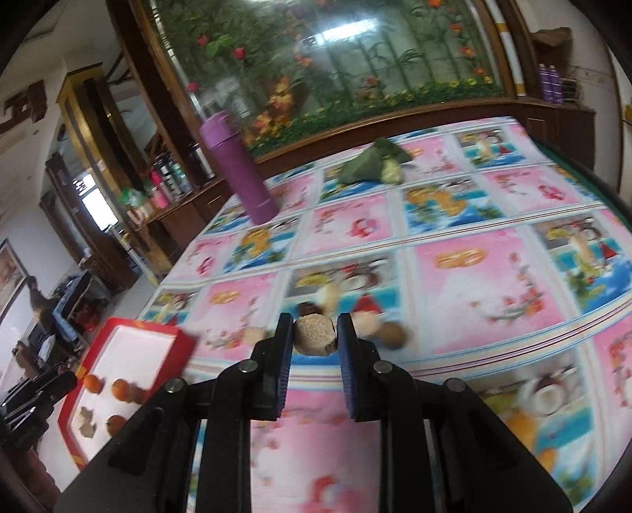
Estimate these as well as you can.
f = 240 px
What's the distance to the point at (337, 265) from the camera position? About 27.4 cm from the camera.
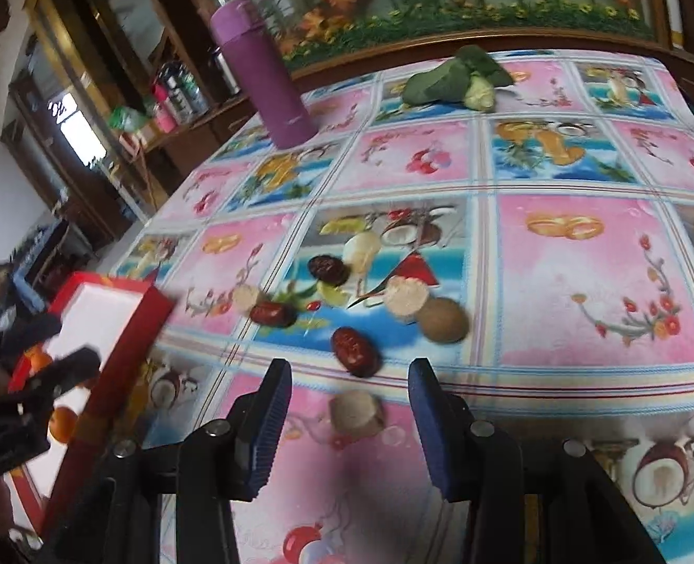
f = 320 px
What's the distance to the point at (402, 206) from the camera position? About 23.4 cm from the camera.
